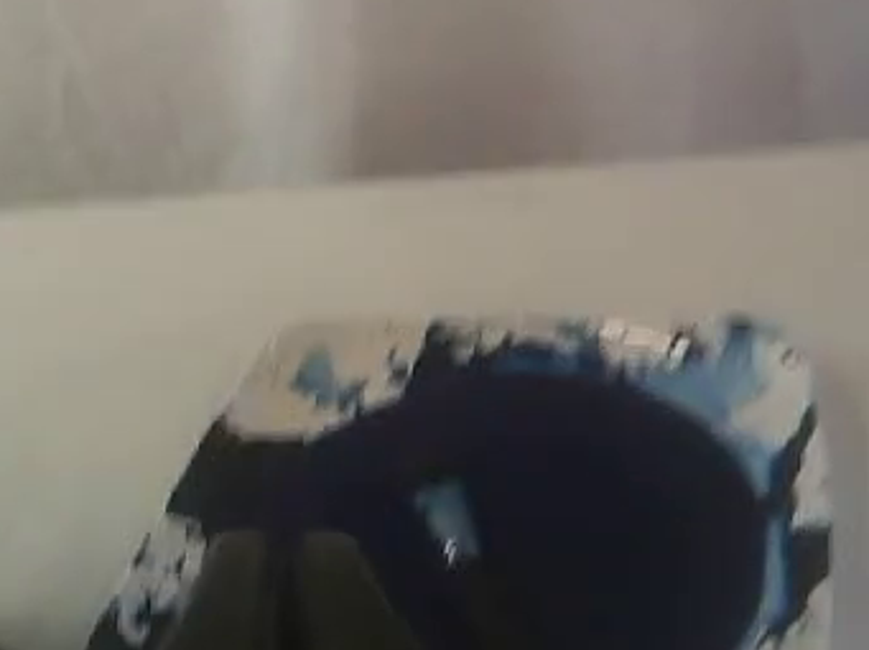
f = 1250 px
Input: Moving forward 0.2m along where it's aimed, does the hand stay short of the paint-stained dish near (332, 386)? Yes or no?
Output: Yes
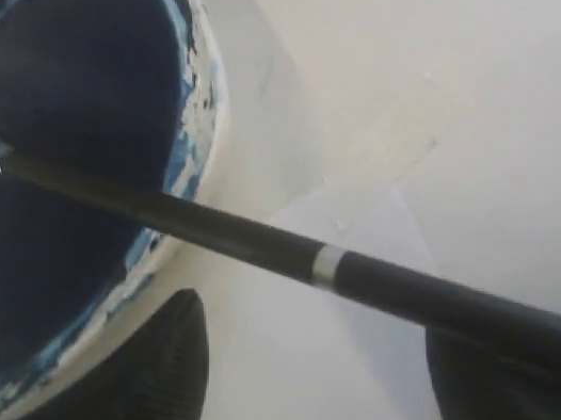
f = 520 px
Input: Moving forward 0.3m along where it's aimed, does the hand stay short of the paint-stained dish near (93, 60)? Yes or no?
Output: No
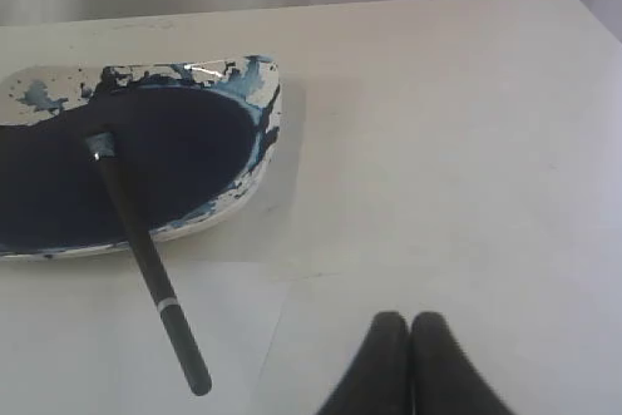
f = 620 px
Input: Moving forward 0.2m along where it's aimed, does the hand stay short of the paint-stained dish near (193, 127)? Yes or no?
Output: Yes
